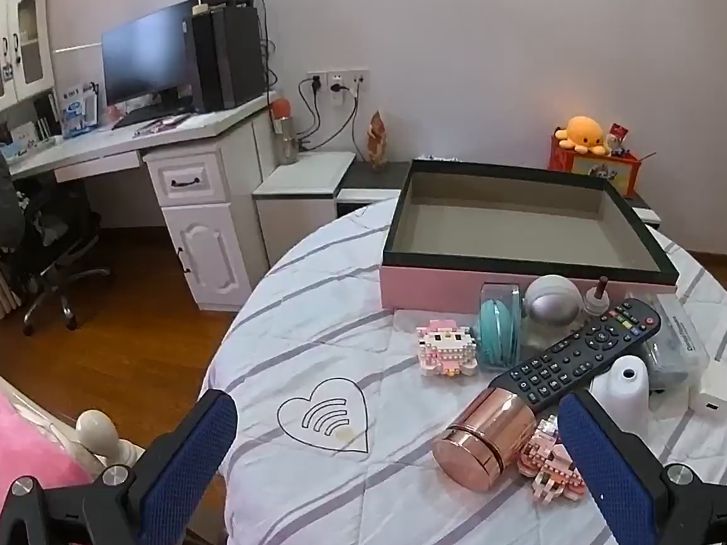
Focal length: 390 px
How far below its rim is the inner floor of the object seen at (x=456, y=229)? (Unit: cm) 5.2 cm
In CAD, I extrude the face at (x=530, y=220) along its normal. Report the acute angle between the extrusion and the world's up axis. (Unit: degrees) 1 deg
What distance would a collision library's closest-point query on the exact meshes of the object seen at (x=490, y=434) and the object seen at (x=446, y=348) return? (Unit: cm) 4.1 cm
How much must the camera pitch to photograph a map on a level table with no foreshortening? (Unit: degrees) 54 deg
